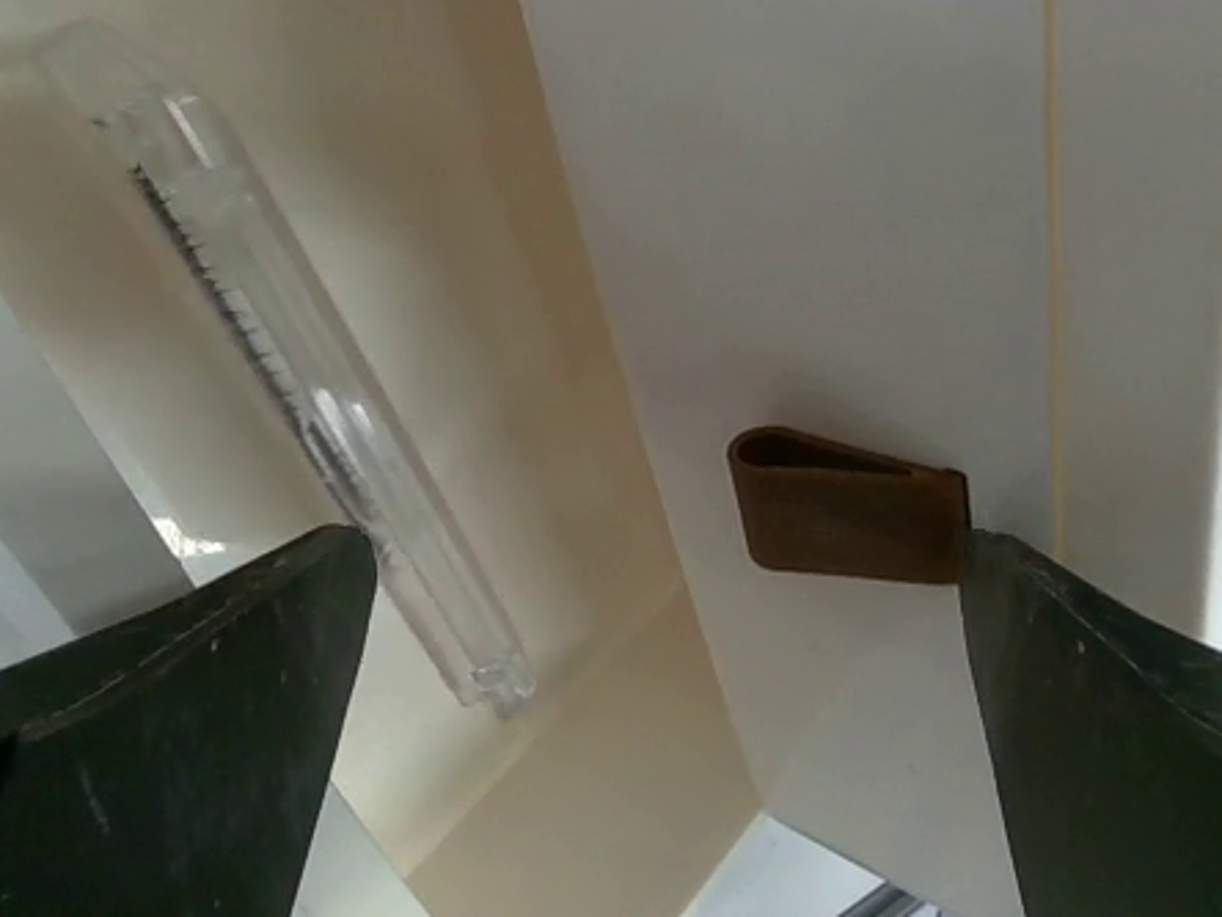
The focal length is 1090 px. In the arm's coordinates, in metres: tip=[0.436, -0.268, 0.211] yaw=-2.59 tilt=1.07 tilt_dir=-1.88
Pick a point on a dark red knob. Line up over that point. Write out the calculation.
Dark red knob: pixel (849, 505)
Where the gripper would land: (254, 433)
Gap right in the image: about 0.022 m
Gap up in the image: about 0.004 m
Image right, in the arm's axes = (cos(yaw), sin(yaw)) = (cos(-2.59), sin(-2.59)) = (-0.852, -0.524)
Image up, in the arm's axes = (-sin(yaw), cos(yaw)) = (0.524, -0.852)
Move = gap right * image right + gap up * image up = 0.022 * (-0.852, -0.524) + 0.004 * (0.524, -0.852) = (-0.017, -0.015) m
Goal = tip + move = (0.436, -0.268) + (-0.017, -0.015) = (0.419, -0.283) m
Distance to move = sqrt((-0.017)^2 + (-0.015)^2) = 0.023 m
Lined up before the move (within 0.02 m)? 0.023 >= 0.02, so no
